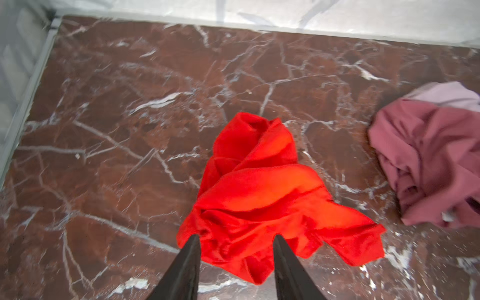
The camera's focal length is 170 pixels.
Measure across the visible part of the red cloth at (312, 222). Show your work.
True size ≈ 32.0 cm
Opposite edges: (204, 172), (383, 256)
Apparent size = √((383 − 204)² + (256 − 172)²) = 198 px
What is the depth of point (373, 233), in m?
0.265
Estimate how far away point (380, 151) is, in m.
0.319
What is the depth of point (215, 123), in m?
0.322
